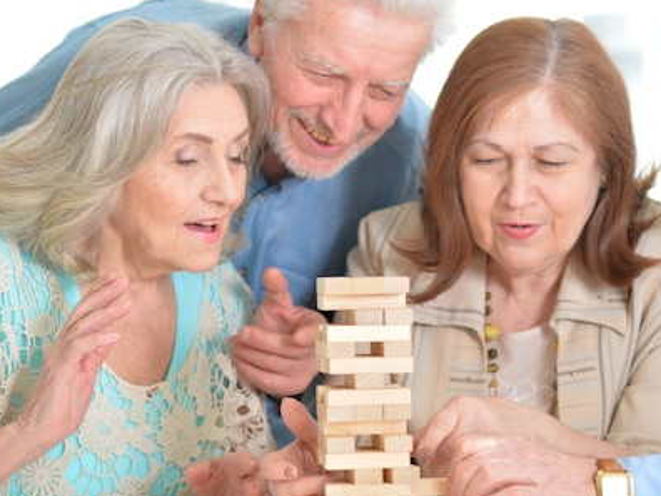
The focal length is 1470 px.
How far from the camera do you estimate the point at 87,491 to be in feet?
8.44

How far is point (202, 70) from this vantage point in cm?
266

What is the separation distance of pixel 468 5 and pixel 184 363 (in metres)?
3.61

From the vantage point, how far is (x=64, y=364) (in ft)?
7.76

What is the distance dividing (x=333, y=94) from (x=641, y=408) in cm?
92

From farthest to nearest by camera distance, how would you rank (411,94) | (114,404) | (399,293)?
(411,94), (114,404), (399,293)

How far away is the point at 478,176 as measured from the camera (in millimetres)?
2773

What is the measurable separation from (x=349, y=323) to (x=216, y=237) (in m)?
0.54

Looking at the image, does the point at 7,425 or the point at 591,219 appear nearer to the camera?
the point at 7,425

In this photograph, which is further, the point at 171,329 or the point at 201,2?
the point at 201,2

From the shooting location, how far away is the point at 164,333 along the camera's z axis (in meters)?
2.76

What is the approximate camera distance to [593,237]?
2.85 metres

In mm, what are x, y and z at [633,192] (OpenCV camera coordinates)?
(598, -109, 2879)

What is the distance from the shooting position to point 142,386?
266cm

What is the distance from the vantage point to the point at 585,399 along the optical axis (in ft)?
8.97

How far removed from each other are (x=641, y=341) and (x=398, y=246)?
21.3 inches

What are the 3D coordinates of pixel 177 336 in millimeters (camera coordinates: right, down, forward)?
(-285, 166, 2761)

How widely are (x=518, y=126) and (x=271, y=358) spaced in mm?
636

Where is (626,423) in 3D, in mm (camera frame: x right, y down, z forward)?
(549, 325, 2696)

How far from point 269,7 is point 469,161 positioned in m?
0.62

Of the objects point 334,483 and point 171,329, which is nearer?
point 334,483

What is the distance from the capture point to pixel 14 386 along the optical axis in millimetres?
2559

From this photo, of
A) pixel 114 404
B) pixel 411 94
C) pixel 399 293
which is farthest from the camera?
pixel 411 94
